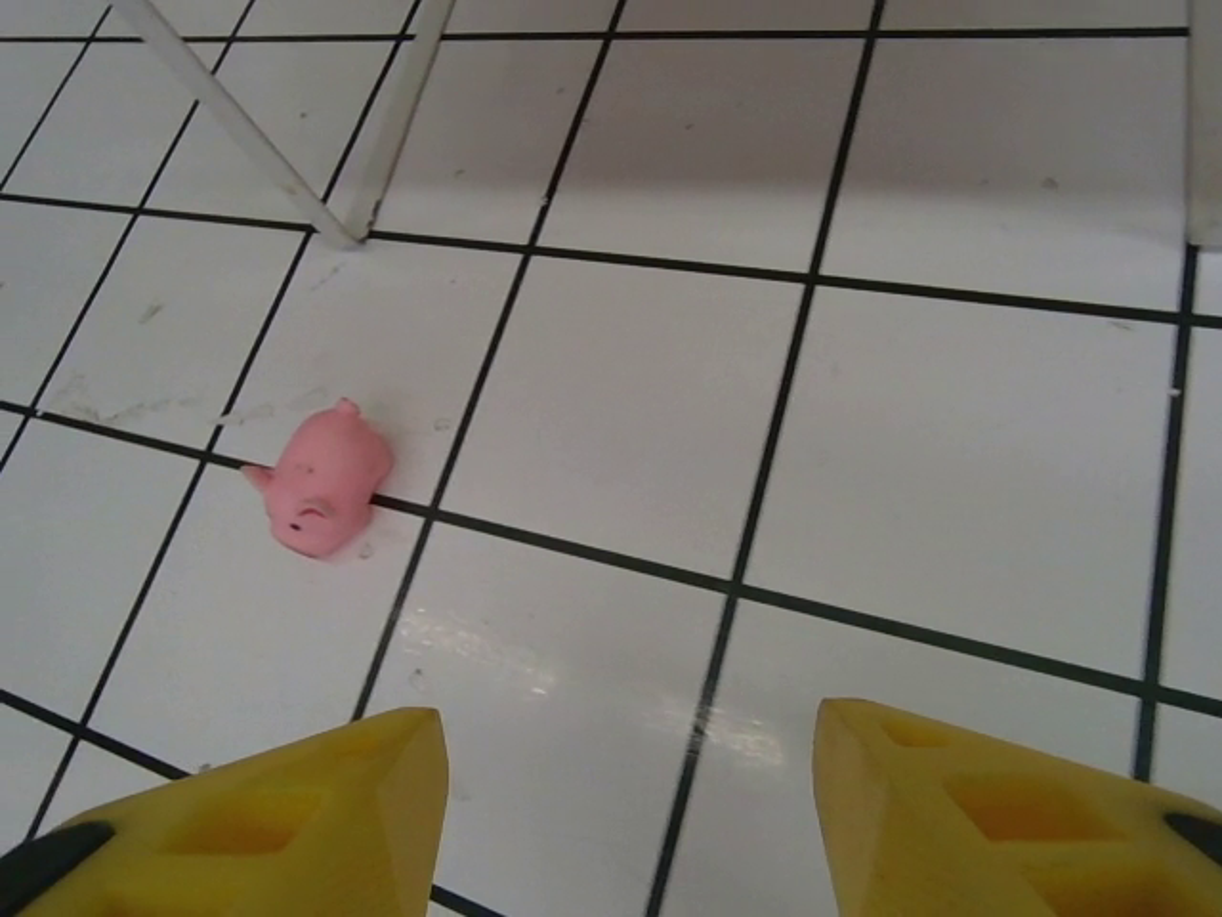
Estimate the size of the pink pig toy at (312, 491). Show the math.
True size ≈ 4.2 cm
Edges: (272, 524), (381, 438)
Apparent size = sqrt((381 - 272)^2 + (524 - 438)^2) = 139 px
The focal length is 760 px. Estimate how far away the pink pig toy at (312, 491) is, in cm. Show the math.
Distance = focal length * true size / apparent size = 760 * 4.2 / 139 = 23.0 cm
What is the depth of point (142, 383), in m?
0.300
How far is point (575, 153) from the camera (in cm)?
27.9
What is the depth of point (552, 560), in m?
0.227
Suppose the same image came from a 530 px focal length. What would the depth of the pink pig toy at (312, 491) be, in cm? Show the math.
Distance = focal length * true size / apparent size = 530 * 4.2 / 139 = 16.0 cm
